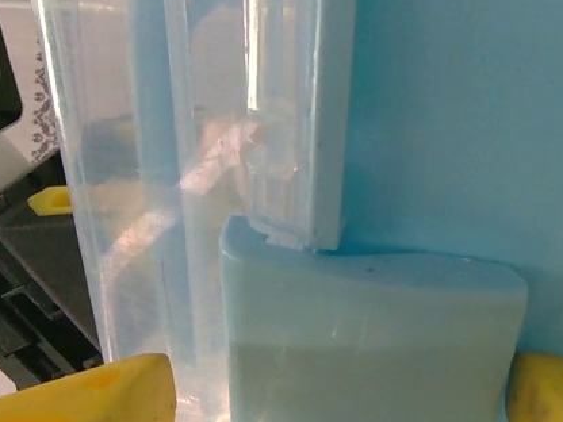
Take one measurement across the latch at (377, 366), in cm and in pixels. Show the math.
Physical span ≈ 4.3 cm
Edge pixels: (229, 341), (504, 389)
Apparent span = √((504 − 229)² + (389 − 341)²) = 279 px
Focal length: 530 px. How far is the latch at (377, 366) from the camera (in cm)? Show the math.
Depth = focal length × physical span ÷ apparent span = 530 × 4.3 ÷ 279 = 8.2 cm
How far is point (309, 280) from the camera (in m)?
0.078
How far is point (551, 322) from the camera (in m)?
0.083
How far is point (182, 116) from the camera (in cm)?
9.4
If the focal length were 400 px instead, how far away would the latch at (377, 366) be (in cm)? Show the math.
Depth = focal length × physical span ÷ apparent span = 400 × 4.3 ÷ 279 = 6.2 cm
